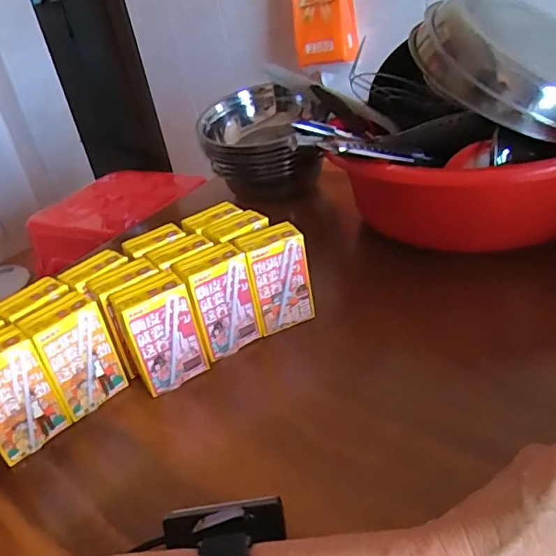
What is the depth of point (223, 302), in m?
0.54
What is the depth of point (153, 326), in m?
0.51
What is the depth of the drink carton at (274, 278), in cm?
58.1
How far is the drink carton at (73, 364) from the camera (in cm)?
52.0
